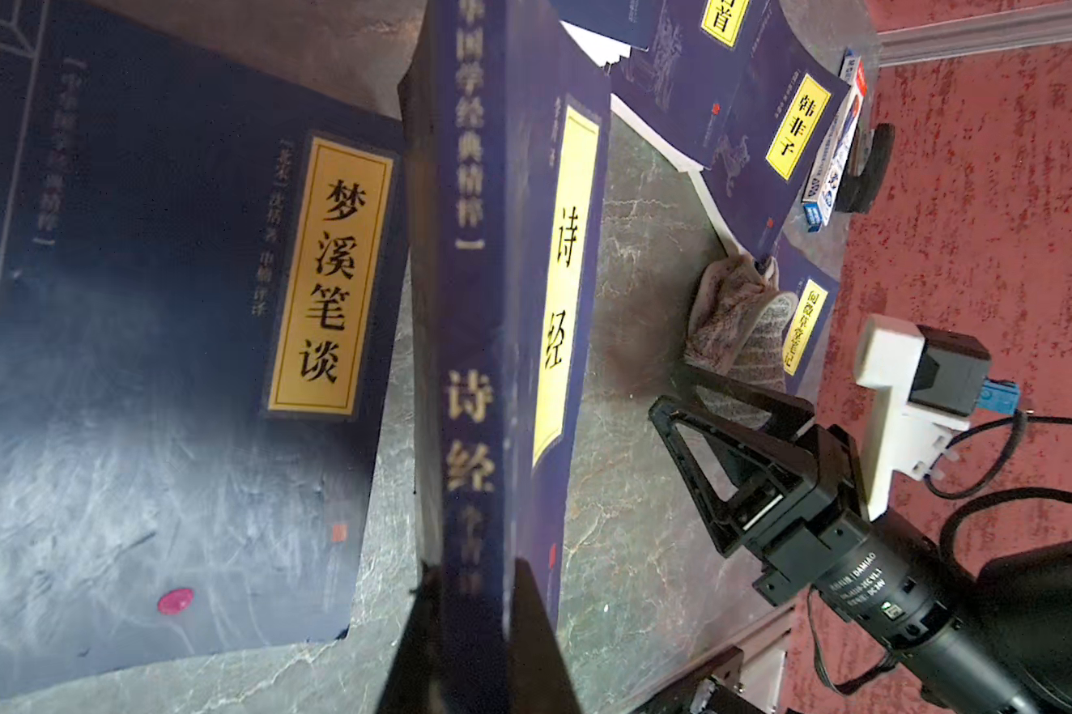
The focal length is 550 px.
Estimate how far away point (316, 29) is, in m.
0.206
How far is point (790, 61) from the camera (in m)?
0.480
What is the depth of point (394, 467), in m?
0.257
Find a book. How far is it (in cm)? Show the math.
Position in the image: (142, 489)
Edges: (108, 670), (215, 54)
Size in the image = sqrt((215 - 108)**2 + (670 - 54)**2) = 625 px
True size ~ 18.9 cm
Depth = focal length * true size / size in the image = 550 * 18.9 / 625 = 16.6 cm
